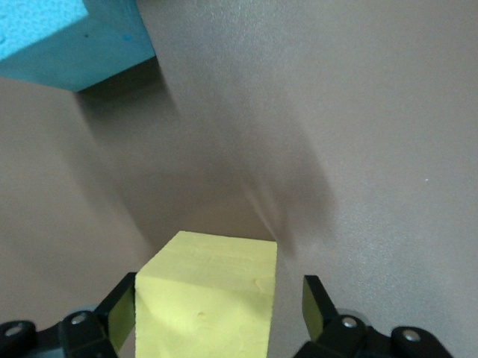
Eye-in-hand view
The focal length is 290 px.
In a frame centered on the cyan block seen at (62, 44) with image x pointing right, is the x coordinate of the yellow block seen at (205, 291) negative or positive? positive
Does a push to the right in the image carry the yellow block seen at (205, 291) away from or toward the cyan block seen at (62, 44)? away from
If the picture were flipped upside down, would the cyan block seen at (62, 44) be above the yellow block seen at (205, 291)? no
With scissors working up from the picture's bottom, which of the cyan block seen at (62, 44) or the yellow block seen at (205, 291) do they reach first? the yellow block
